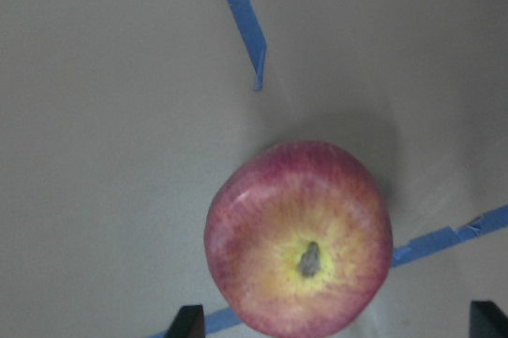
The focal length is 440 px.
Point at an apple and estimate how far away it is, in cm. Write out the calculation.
Pixel: (298, 244)
Opposite edges: (250, 160), (351, 322)
Apparent size = sqrt((351 - 250)^2 + (322 - 160)^2) = 191 px
True size: about 6.7 cm
Depth = focal length * true size / apparent size = 440 * 6.7 / 191 = 15.4 cm
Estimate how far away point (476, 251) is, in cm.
20.8
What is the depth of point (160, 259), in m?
0.222
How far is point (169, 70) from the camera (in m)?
0.211
